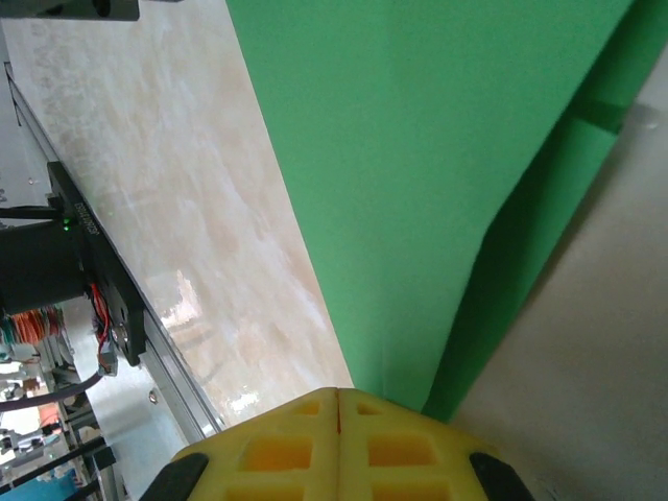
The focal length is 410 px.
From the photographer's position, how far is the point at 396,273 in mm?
85

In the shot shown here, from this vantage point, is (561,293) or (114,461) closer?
(561,293)

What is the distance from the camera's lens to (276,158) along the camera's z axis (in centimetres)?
10.8

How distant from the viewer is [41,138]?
0.407m

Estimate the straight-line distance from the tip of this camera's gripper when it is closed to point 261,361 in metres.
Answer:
0.060

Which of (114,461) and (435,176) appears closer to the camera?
(435,176)

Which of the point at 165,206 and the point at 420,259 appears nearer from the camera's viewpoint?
the point at 420,259

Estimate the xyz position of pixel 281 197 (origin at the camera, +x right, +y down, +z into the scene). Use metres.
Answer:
(-0.014, -0.015, 0.111)

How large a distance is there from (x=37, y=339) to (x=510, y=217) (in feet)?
2.825

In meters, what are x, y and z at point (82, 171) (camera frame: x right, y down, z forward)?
(-0.182, -0.061, 0.296)

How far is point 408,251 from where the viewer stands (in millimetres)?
81

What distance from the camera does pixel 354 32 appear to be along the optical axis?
0.078 meters

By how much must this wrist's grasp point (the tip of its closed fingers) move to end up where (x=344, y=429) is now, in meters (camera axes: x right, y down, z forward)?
(0.001, -0.005, -0.022)

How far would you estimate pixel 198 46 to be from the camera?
12.4 cm

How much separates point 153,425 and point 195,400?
0.131 meters

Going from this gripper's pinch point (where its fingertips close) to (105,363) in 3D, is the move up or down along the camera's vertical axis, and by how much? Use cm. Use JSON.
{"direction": "down", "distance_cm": 4.9}

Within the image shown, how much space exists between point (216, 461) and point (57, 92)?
327 mm

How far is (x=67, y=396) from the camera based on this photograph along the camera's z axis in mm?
309

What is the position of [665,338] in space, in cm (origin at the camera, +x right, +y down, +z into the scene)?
(4.3, 1.1, 5.3)

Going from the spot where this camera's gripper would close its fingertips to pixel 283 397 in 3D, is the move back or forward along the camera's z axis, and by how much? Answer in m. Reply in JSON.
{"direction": "forward", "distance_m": 0.047}

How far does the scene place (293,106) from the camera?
9.7 centimetres

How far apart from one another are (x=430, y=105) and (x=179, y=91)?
0.106 meters

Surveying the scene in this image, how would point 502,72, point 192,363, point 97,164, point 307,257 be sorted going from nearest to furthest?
point 502,72, point 307,257, point 192,363, point 97,164

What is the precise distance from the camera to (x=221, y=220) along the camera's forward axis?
0.466ft

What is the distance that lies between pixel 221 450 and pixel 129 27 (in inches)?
6.59

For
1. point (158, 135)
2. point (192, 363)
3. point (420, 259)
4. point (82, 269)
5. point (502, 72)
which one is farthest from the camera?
point (82, 269)

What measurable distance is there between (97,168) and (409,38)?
25.0 cm
